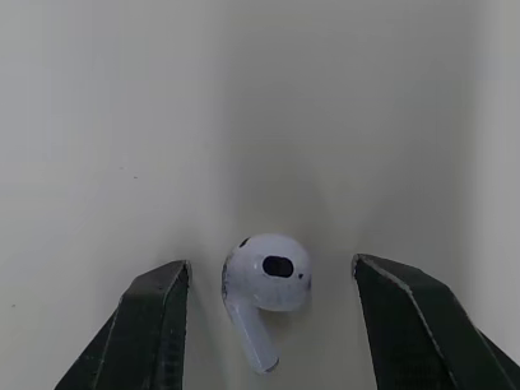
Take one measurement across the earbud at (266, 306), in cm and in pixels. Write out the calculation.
Real size ≈ 2.8 cm
Opposite edges: (266, 235), (266, 371)
Apparent size = 371 − 235 = 136 px
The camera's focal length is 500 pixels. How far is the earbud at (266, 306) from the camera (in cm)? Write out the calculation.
Distance = focal length × real size / apparent size = 500 × 2.8 / 136 = 10.3 cm
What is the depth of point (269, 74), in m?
0.094
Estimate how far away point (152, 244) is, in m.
0.100
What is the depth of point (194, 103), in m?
0.095
